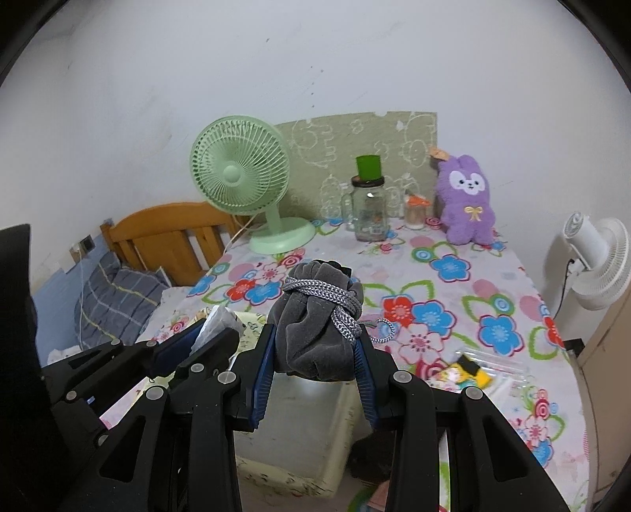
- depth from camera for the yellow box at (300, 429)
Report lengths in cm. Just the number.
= 22.3
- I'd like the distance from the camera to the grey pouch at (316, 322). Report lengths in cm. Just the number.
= 10.6
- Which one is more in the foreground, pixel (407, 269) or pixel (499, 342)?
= pixel (499, 342)
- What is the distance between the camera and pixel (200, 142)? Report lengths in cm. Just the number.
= 39.6
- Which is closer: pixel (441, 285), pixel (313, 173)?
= pixel (441, 285)
